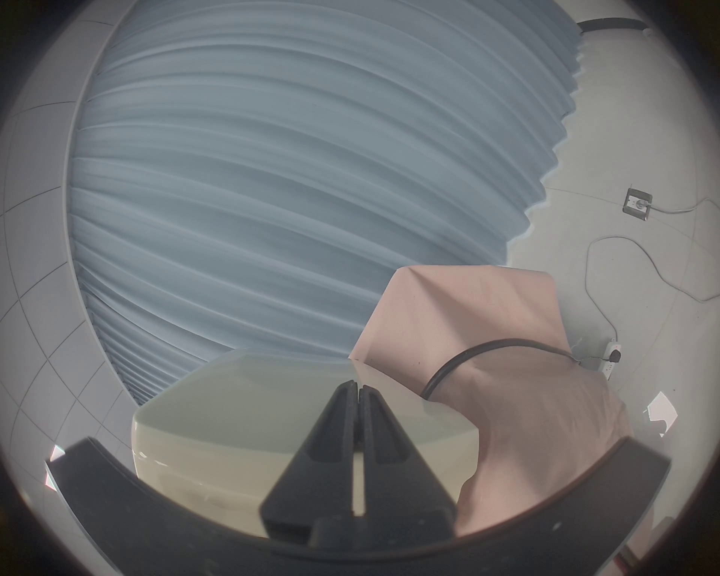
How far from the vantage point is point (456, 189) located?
70.5cm

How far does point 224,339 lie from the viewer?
0.949 metres

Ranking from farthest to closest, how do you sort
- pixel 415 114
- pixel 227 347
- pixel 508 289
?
1. pixel 227 347
2. pixel 415 114
3. pixel 508 289

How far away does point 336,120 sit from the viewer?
1.778 ft

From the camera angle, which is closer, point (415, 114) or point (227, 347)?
point (415, 114)

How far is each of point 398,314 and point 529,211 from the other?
3.506 ft

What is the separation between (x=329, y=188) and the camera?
0.673 metres

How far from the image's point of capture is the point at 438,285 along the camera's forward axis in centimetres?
23.8

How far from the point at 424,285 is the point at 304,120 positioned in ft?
2.352

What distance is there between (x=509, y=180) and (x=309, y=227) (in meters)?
0.917

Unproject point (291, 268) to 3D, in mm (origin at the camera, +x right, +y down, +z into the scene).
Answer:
(-281, -76, 774)

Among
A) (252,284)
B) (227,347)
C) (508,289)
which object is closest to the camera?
(508,289)

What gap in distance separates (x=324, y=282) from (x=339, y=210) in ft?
0.983

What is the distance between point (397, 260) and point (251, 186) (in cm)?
63.9

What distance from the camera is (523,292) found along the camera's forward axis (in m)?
0.216

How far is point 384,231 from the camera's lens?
0.751m

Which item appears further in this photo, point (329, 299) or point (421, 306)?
point (329, 299)

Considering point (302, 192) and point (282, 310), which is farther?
point (282, 310)

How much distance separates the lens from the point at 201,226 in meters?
0.659

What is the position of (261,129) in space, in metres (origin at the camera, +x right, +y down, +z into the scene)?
(-0.355, -0.569, 0.534)

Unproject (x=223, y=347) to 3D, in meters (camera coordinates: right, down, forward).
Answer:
(-0.822, 0.364, 1.000)

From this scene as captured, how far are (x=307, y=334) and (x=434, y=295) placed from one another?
845mm

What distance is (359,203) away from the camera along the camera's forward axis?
710 millimetres
